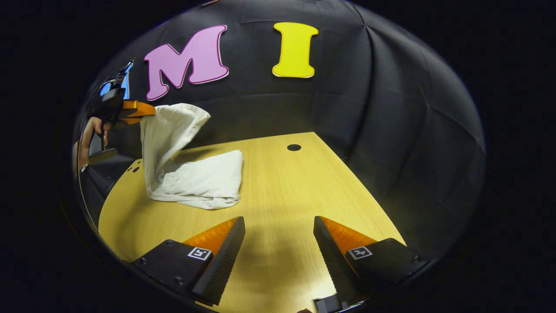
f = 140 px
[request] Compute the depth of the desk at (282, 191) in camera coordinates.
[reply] approx. 364 millimetres
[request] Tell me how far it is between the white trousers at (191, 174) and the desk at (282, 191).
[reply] approx. 293 millimetres
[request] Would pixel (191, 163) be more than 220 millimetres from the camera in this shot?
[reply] yes
